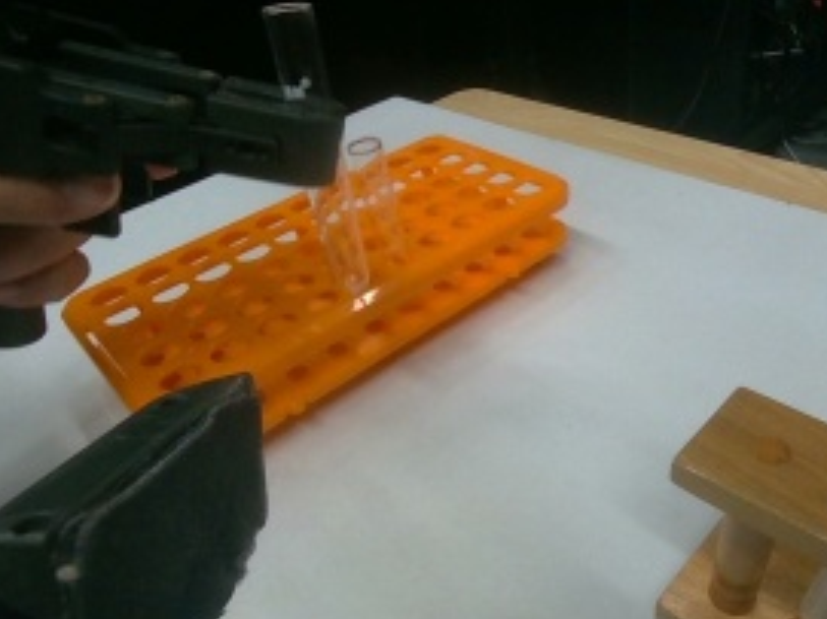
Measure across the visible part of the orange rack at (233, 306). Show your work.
True span: about 23.9 cm
Edges: (116, 388), (562, 180)
Apparent span = sqrt((562 - 116)^2 + (388 - 180)^2) = 492 px
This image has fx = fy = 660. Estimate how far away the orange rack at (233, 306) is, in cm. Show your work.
Depth = focal length * true span / apparent span = 660 * 23.9 / 492 = 32.1 cm
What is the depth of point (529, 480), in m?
0.273
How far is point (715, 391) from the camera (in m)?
0.301
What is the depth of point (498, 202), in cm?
36.1
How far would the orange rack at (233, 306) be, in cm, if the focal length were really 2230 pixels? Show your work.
Depth = focal length * true span / apparent span = 2230 * 23.9 / 492 = 108.3 cm
